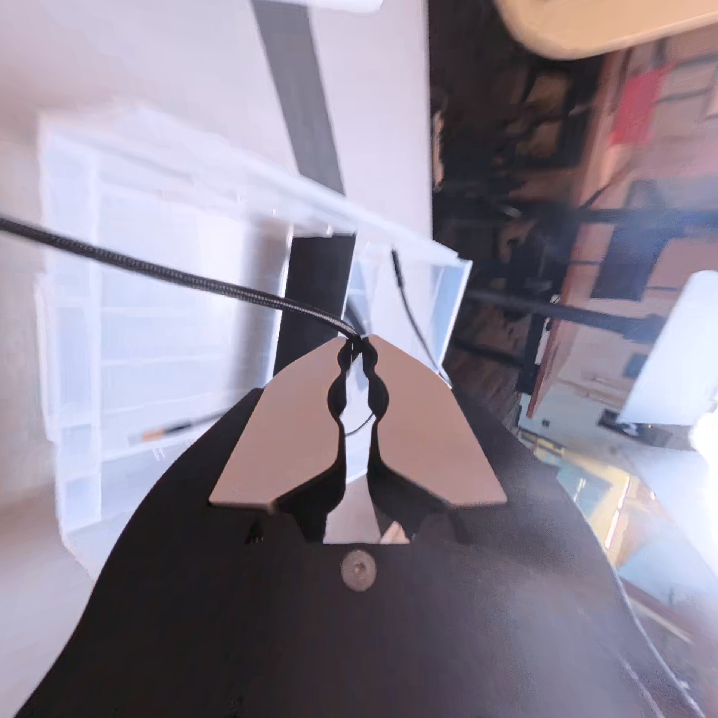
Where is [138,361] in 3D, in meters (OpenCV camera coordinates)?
(-0.151, 0.002, 0.206)

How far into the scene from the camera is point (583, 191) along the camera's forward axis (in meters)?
1.100

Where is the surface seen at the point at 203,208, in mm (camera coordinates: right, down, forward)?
(-105, -102, 204)

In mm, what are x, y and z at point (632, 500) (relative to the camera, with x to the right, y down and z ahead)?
(4143, 2149, 4562)

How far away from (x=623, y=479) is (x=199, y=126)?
258.13 inches

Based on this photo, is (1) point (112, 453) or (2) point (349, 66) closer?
(1) point (112, 453)

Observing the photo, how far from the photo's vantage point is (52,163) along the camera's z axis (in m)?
0.151

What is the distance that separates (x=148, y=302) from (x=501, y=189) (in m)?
1.926

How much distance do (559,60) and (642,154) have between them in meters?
0.785

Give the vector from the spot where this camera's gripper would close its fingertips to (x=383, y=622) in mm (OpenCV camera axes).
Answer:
(4, 47, -100)

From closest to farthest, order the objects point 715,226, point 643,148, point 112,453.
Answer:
point 112,453
point 715,226
point 643,148

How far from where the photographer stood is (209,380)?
24.8cm

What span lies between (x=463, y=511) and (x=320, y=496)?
0.031 meters

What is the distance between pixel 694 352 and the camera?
1.000ft

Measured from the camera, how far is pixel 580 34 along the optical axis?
13.8 centimetres

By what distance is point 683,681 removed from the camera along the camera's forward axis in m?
3.282

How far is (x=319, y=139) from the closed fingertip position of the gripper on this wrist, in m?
0.206

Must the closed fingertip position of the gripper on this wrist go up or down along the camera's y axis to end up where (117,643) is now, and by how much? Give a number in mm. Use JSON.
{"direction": "down", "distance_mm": 48}

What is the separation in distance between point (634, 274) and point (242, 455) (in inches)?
95.44

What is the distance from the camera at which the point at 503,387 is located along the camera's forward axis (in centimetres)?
420.6

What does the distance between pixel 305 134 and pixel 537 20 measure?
0.163 metres

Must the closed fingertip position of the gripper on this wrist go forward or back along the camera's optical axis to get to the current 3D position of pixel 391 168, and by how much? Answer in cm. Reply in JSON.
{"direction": "forward", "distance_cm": 17.7}

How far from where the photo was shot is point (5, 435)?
170mm

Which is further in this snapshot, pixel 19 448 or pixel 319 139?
pixel 319 139

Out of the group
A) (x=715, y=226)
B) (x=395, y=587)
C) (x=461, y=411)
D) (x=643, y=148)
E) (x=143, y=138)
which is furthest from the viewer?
(x=643, y=148)

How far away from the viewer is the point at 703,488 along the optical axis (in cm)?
29.5

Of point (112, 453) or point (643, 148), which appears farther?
point (643, 148)
